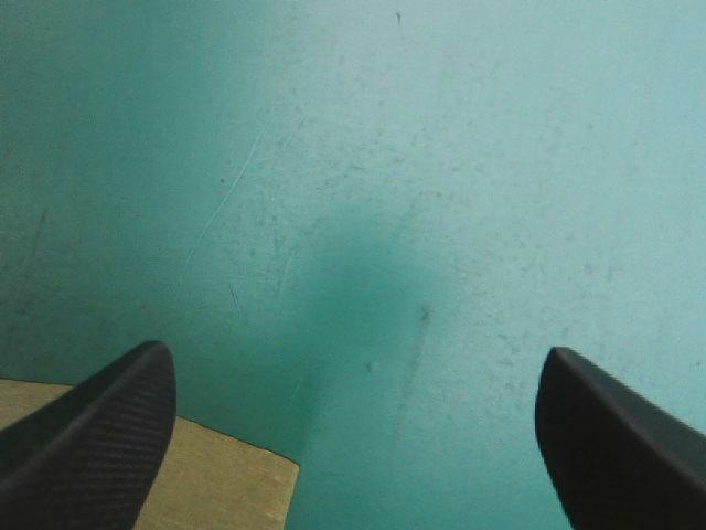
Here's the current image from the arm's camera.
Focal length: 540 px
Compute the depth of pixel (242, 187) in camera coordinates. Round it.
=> Estimated at 27 cm.
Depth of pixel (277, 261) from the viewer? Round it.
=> Depth: 27 cm.
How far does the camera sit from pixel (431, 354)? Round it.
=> The depth is 27 cm.
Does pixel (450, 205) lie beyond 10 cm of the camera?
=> Yes.
